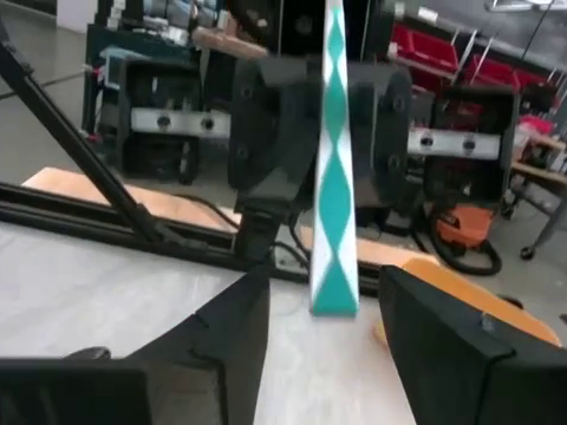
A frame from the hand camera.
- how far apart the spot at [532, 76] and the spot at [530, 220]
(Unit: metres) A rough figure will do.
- The distance is about 1.62 metres.
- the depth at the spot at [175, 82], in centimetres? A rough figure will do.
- 18 centimetres.
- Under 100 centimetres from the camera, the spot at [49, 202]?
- Yes
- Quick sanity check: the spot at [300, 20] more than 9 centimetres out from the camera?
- Yes
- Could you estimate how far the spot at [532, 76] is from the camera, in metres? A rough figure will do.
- Approximately 4.19 metres.
